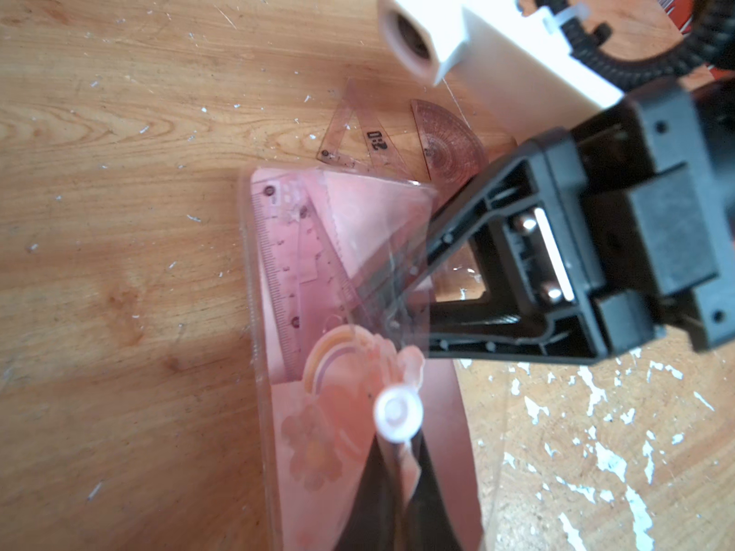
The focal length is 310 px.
quick q: the spot at pixel (694, 336) farther from cam than the spot at pixel (200, 51)?
A) No B) Yes
A)
Is the spot at pixel (517, 214) more in the foreground than the spot at pixel (77, 296)?
A) Yes B) No
A)
The spot at pixel (278, 67) is it farther from camera than the spot at pixel (206, 312)?
A) Yes B) No
A)
how far away is the spot at pixel (190, 424) from the camera in this shot
A) 140 mm B) 200 mm C) 286 mm
A)
What is the distance between the spot at pixel (206, 312) and the spot at pixel (517, 214), measured point to point?
A) 24 mm B) 79 mm C) 44 mm D) 143 mm
D)
